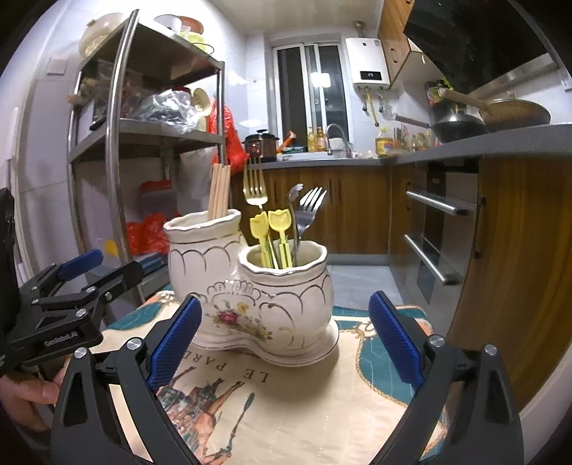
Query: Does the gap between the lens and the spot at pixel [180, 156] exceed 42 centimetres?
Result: yes
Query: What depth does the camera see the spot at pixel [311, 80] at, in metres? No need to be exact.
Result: It's 1.89 metres away.
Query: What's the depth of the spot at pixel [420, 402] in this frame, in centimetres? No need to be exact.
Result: Somewhere near 4 centimetres.
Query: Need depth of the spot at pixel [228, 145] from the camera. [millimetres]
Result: Around 1373 millimetres.
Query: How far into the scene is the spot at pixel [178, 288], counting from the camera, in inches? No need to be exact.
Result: That's 8 inches.
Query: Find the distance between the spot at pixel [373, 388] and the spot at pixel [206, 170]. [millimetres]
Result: It's about 1104 millimetres.
